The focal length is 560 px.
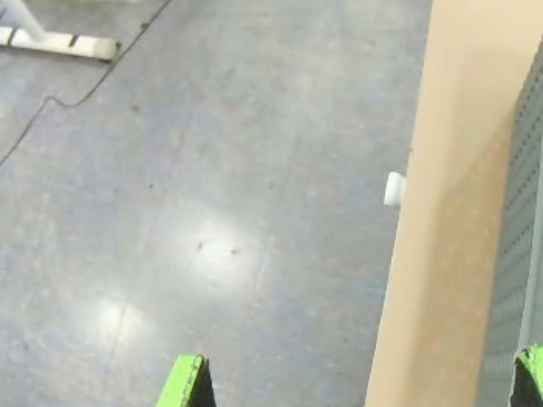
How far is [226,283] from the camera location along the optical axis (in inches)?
51.14

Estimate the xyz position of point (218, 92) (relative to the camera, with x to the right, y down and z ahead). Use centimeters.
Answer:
(-14.2, -29.2, 146.6)

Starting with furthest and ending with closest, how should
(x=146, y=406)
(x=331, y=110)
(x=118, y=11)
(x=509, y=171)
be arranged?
(x=118, y=11) → (x=331, y=110) → (x=146, y=406) → (x=509, y=171)

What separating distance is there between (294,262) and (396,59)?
591mm

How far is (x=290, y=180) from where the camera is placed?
1356mm

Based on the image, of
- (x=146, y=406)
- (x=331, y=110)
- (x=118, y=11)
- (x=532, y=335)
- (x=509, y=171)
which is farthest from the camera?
(x=118, y=11)

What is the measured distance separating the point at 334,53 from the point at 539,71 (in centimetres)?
117.6

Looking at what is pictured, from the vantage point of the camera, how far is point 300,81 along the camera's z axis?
1.435 meters

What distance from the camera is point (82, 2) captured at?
166.4 cm

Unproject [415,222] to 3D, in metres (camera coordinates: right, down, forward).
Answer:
(0.103, 0.014, 0.395)

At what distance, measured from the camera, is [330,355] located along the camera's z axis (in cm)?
120.7

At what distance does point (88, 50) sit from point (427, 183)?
1.390 m

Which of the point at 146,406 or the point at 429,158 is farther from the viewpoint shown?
the point at 146,406

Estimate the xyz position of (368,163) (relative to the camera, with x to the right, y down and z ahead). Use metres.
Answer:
(0.233, -0.097, 1.336)

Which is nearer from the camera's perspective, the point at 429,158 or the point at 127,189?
the point at 429,158

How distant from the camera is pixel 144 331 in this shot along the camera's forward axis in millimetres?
1298

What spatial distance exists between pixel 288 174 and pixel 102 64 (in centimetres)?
66.7

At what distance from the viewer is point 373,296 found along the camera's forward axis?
123.3 cm

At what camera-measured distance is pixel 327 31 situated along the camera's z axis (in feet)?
4.809

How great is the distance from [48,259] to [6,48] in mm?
762

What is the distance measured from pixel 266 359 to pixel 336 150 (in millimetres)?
523

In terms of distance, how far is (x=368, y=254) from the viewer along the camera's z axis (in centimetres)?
126.6

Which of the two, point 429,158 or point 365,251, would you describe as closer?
point 429,158
